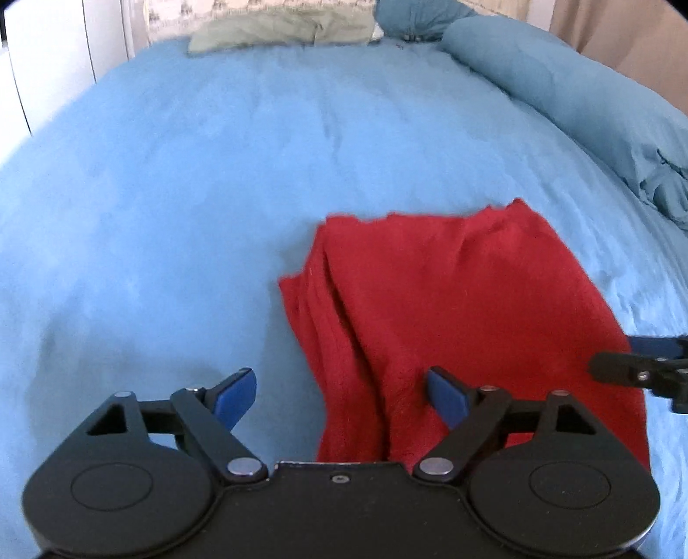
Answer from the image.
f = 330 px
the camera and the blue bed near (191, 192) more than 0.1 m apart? Yes.
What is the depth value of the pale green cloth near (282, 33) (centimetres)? About 78.7 cm.
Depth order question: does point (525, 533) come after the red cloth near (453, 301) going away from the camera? No.
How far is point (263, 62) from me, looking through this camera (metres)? About 0.617 m.
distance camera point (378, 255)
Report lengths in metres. About 0.209 m.
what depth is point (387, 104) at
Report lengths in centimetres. About 44.6 cm.
